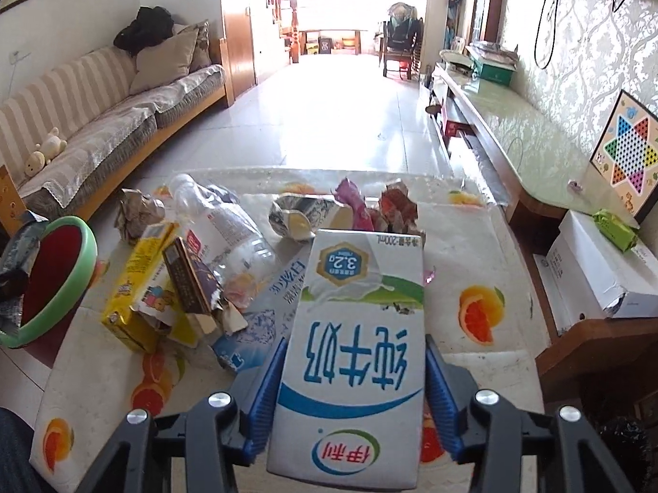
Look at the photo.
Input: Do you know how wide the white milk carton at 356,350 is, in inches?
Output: The true width of the white milk carton at 356,350 is 2.0 inches.
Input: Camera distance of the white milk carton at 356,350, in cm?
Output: The camera is separated from the white milk carton at 356,350 by 10.2 centimeters.
